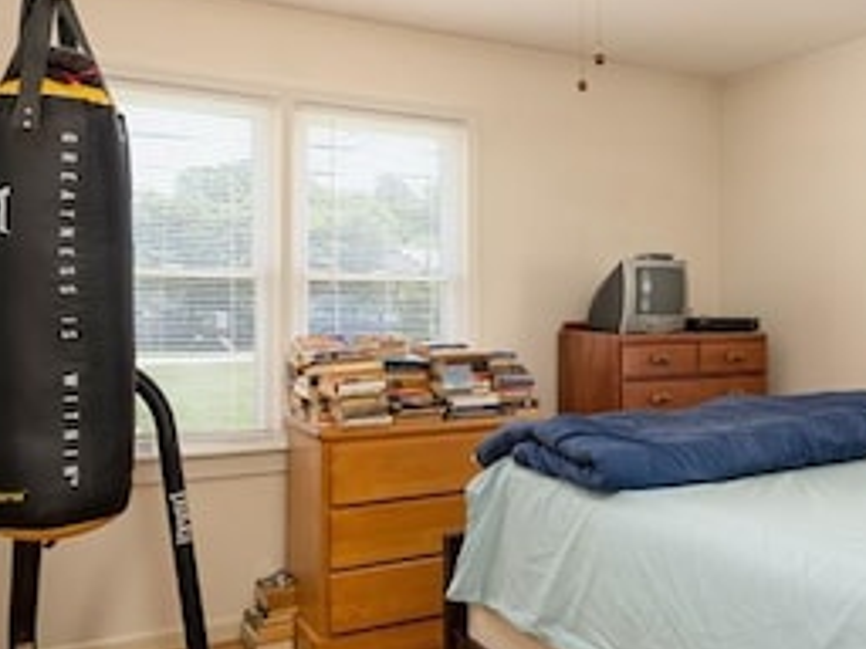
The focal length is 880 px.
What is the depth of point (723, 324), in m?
4.168
